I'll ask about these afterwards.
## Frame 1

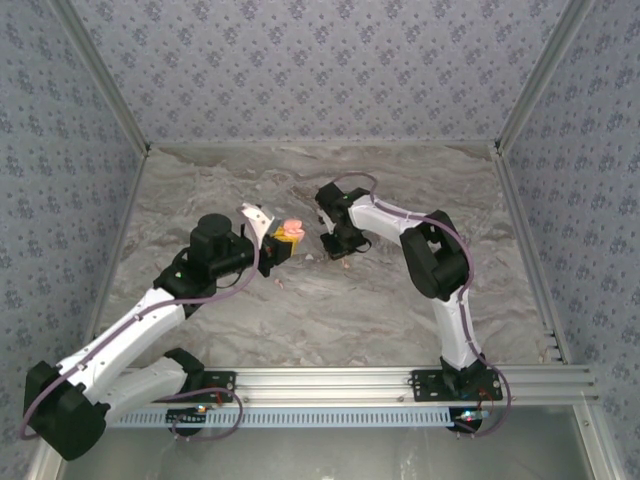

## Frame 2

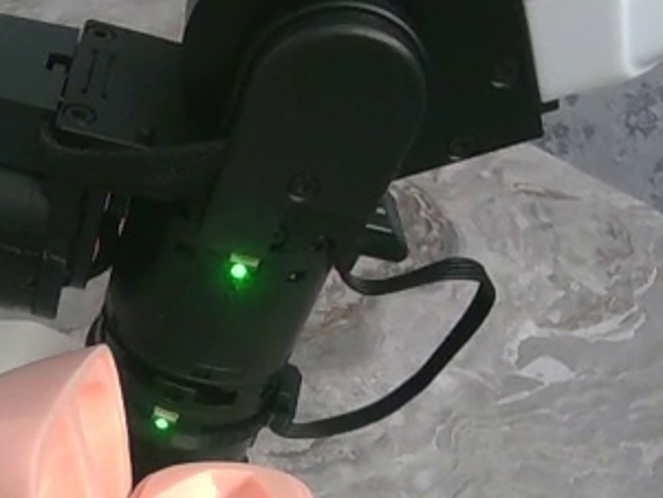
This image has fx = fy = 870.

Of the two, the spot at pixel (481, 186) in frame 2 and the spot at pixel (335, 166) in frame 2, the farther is the spot at pixel (481, 186) in frame 2.
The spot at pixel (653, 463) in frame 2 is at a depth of 18.8 inches.
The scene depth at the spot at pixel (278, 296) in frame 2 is 8.5 inches.
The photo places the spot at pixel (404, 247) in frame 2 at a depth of 8.8 inches.
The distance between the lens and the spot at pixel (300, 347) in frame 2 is 18.6 inches.
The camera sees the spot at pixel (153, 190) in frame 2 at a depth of 7.6 inches.
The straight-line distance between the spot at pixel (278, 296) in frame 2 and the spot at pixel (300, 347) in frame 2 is 10.2 inches.
